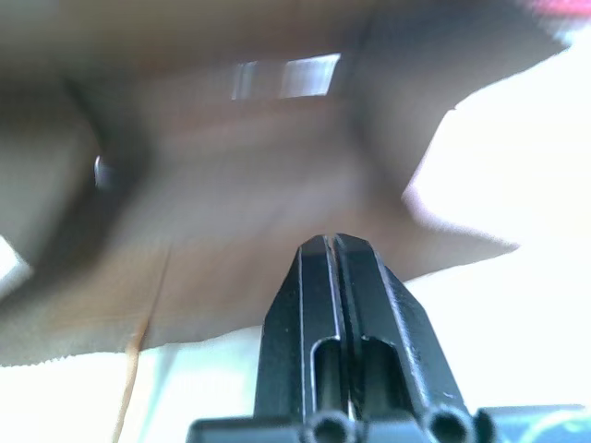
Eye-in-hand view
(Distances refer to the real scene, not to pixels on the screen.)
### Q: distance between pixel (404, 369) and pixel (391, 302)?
They're about 0.5 inches apart.

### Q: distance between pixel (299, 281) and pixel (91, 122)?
They're about 5.6 inches apart.

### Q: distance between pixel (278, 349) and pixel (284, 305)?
They're about 0.4 inches apart.

